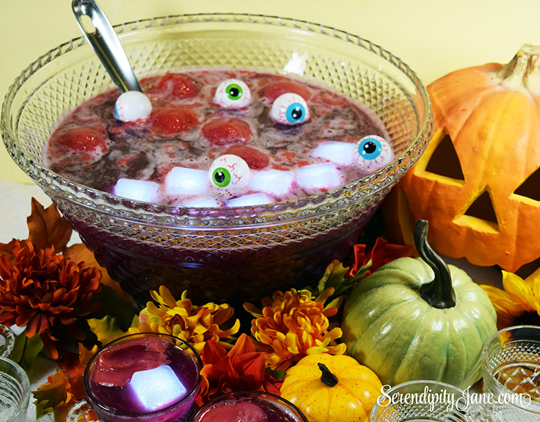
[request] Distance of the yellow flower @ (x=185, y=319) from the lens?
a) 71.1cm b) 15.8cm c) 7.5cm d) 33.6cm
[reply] a) 71.1cm
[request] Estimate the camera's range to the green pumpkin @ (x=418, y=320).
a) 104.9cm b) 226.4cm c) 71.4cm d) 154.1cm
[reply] c) 71.4cm
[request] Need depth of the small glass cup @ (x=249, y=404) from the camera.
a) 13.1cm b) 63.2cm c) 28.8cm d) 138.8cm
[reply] b) 63.2cm
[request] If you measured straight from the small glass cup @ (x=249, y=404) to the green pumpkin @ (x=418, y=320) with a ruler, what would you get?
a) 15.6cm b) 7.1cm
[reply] a) 15.6cm
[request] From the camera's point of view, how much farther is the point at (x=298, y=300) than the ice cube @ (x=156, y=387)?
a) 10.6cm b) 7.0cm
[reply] a) 10.6cm
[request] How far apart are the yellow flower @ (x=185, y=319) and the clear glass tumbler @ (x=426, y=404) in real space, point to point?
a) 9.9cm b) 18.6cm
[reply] b) 18.6cm
